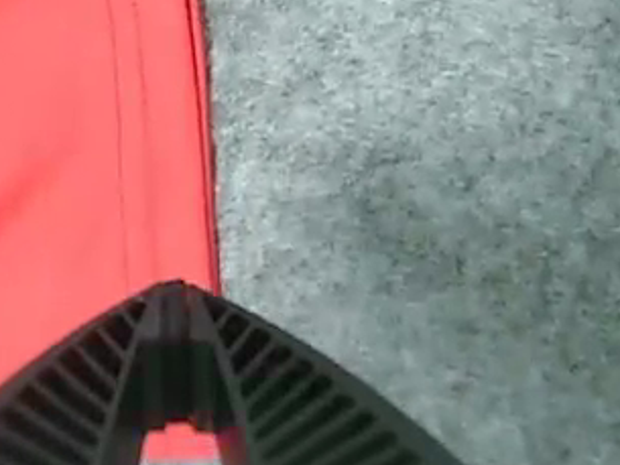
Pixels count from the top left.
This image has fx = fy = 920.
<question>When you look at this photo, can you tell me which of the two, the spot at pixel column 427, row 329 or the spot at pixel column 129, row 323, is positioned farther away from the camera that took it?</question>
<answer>the spot at pixel column 427, row 329</answer>
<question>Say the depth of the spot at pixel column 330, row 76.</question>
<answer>roughly 18.7 cm</answer>
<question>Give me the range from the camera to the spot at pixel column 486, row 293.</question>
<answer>roughly 18.5 cm</answer>
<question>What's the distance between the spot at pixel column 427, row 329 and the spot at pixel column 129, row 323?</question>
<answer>roughly 8.0 cm</answer>
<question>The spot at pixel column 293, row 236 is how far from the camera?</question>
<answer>roughly 18.5 cm</answer>
